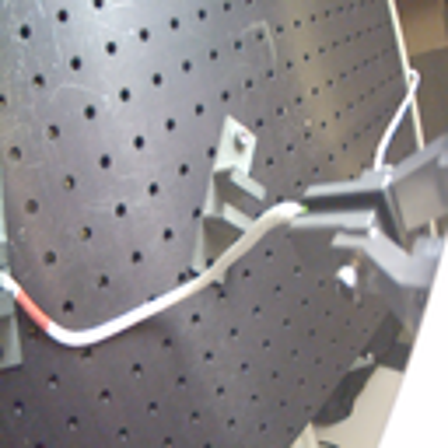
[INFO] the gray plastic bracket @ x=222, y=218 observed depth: 23.8 cm
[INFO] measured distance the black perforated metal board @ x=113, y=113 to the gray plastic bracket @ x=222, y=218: 8.6 cm
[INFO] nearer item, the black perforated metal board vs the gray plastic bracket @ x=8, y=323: The gray plastic bracket
